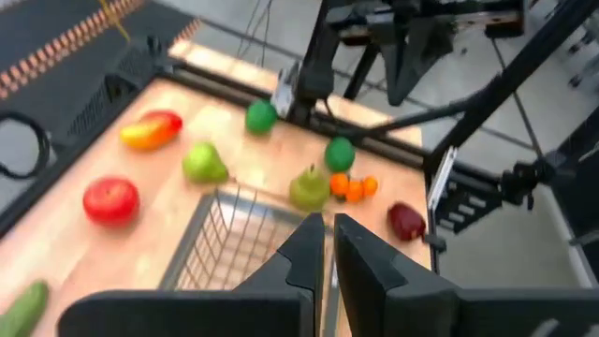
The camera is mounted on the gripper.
1. narrower than 3.2 cm, the light green fruit @ (204, 168)?
No.
2. How wide do my fingers need to spread to hold the dark red apple @ (404, 219)? Measure in cm.
~8 cm.
3. Which is closer to the camera if you compare the cucumber and the light green fruit @ (204, 168)?
The cucumber.
